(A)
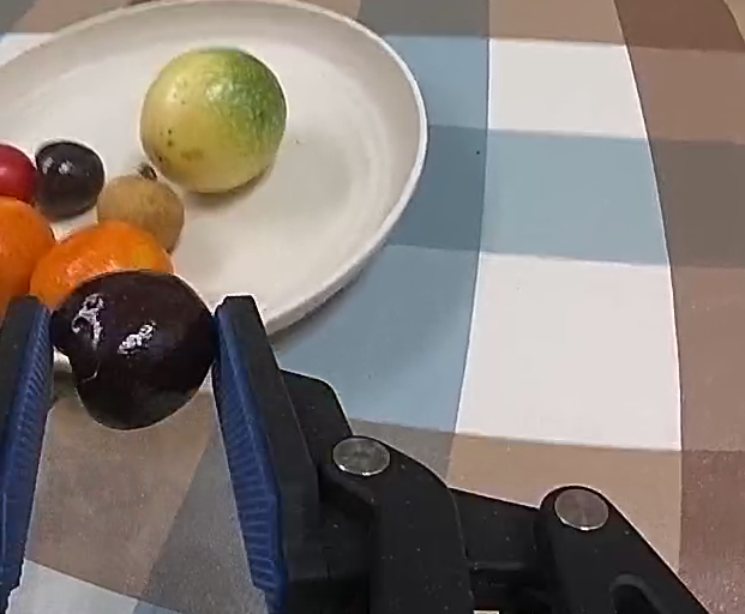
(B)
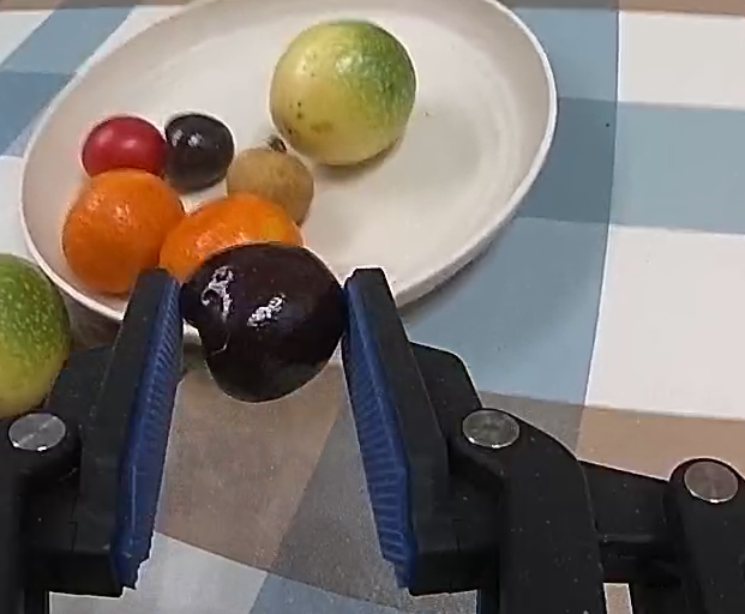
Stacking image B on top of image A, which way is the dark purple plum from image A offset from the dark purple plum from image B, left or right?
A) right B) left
B

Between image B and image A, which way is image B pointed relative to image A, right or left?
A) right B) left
B

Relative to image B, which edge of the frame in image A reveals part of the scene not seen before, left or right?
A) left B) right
B

